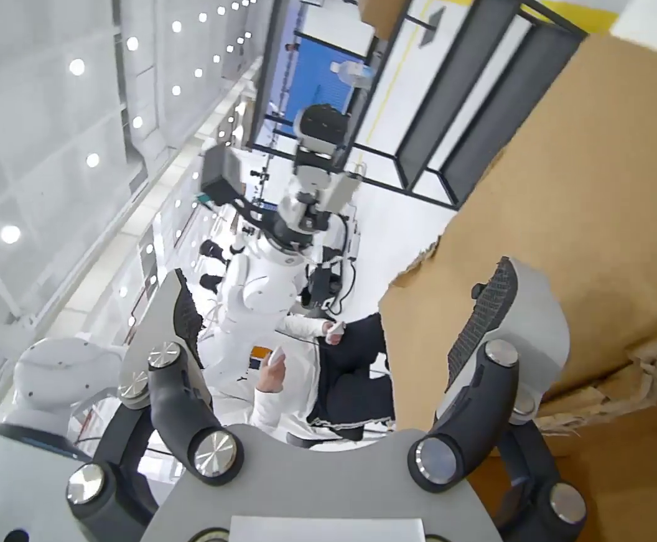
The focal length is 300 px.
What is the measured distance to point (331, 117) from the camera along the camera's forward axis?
327 millimetres

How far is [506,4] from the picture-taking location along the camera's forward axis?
2.860 ft

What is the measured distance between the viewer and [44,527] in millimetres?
318

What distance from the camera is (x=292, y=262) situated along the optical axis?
0.39m

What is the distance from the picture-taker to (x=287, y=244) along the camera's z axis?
1.198 feet

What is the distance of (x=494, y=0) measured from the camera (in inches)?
37.18

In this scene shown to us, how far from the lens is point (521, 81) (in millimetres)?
1182

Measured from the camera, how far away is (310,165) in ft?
1.11
